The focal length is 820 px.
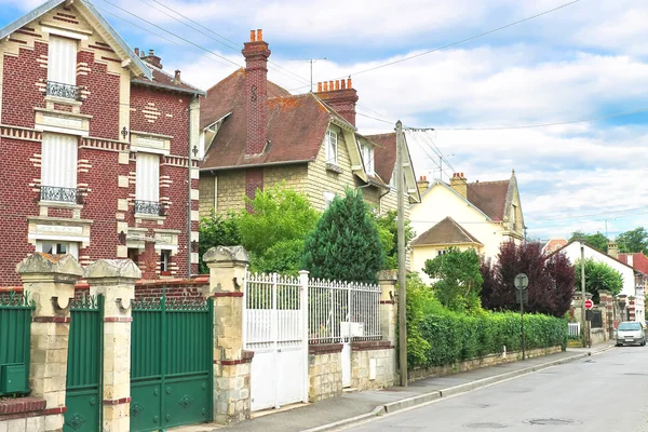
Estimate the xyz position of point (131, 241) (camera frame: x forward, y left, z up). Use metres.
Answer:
(27.25, 6.42, -0.84)

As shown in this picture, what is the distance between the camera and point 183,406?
42.1ft

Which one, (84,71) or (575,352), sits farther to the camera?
(575,352)

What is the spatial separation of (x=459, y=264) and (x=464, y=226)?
2636 cm

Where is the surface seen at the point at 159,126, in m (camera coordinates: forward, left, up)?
(28.50, 5.73, 3.10)

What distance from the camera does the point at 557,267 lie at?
43.9 meters

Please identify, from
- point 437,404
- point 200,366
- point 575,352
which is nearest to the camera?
point 200,366

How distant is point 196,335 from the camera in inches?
524

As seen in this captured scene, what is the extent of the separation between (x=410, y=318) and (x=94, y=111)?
39.2ft

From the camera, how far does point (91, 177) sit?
83.7 ft

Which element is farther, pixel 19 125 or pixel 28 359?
pixel 19 125

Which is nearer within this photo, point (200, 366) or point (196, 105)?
point (200, 366)

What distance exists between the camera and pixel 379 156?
42938 millimetres

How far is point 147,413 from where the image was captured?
12.1 m

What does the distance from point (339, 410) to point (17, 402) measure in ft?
23.6

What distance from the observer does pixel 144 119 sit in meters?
28.0

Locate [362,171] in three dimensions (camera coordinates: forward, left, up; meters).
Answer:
(37.03, -1.73, 2.03)

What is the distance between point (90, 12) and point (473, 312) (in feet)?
55.8

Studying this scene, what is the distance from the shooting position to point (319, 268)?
20.2m

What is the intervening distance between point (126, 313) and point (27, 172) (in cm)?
1449

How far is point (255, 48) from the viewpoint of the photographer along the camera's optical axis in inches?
1315

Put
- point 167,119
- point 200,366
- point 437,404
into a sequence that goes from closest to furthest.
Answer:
point 200,366
point 437,404
point 167,119

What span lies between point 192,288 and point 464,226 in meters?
47.8
